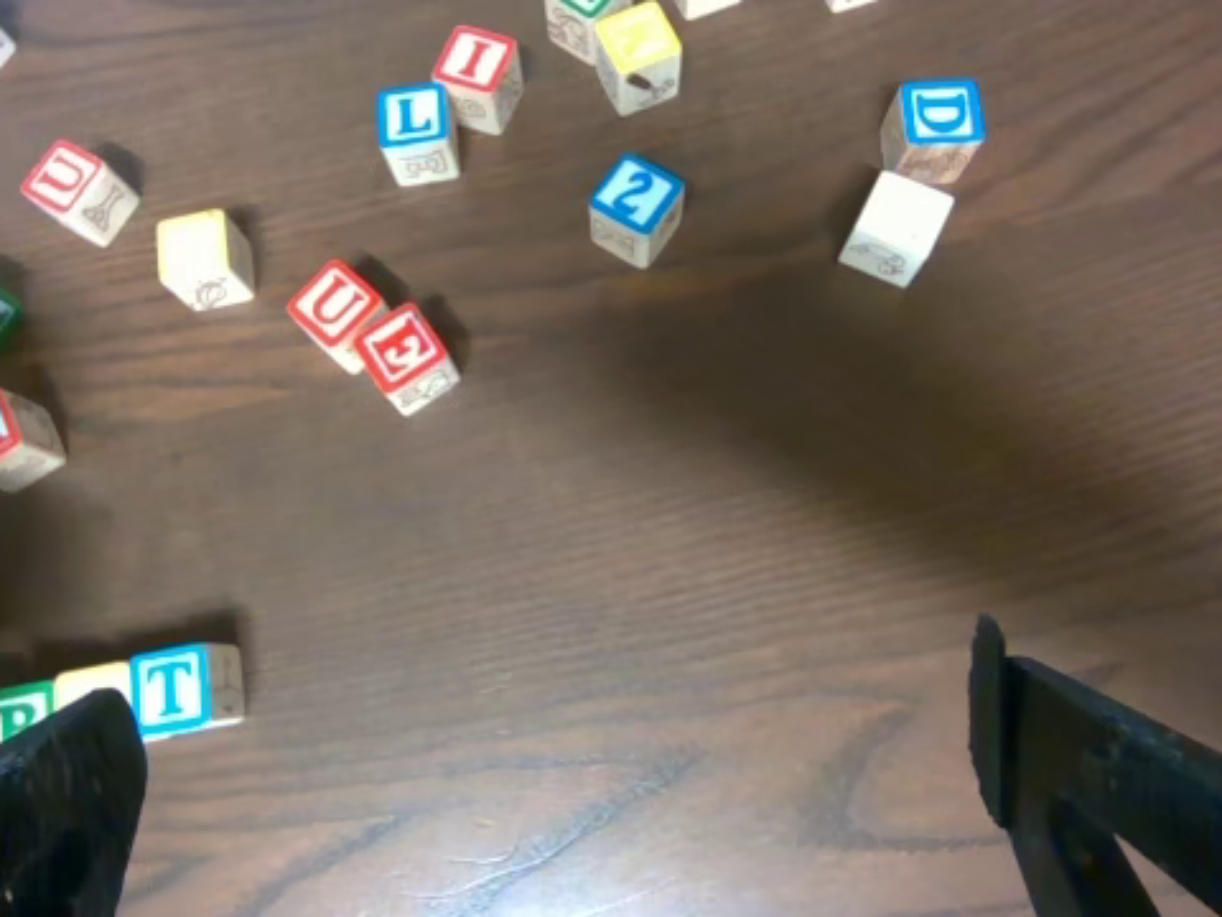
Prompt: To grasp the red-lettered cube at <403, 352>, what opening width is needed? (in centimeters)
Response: 3.0 cm.

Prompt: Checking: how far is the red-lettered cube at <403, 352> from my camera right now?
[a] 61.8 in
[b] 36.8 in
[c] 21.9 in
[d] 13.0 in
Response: [d] 13.0 in

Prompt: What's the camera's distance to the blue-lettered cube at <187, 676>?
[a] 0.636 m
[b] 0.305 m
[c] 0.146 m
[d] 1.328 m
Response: [b] 0.305 m

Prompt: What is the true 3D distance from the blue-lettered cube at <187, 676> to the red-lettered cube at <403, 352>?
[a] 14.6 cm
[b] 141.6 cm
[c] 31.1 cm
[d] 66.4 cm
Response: [a] 14.6 cm

